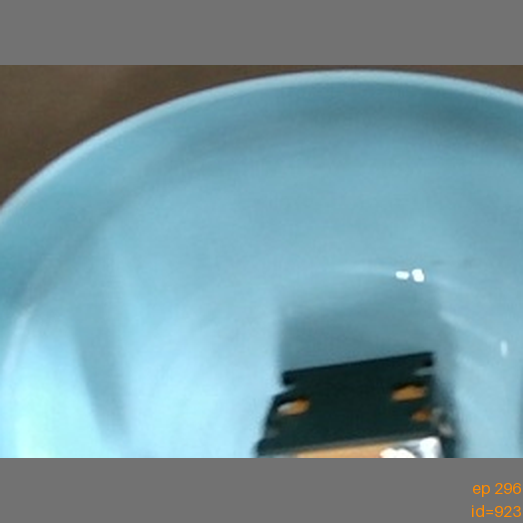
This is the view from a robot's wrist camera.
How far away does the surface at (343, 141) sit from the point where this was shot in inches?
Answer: 5.2 inches.
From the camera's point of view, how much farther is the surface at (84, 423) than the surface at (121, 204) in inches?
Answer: 1.1 inches.
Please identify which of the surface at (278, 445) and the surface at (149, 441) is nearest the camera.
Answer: The surface at (278, 445).
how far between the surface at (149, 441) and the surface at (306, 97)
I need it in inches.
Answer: 3.5 inches.
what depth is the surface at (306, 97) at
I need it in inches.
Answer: 4.9 inches.
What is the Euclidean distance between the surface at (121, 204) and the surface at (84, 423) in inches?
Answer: 2.2 inches.
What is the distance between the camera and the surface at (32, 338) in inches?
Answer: 6.5 inches.
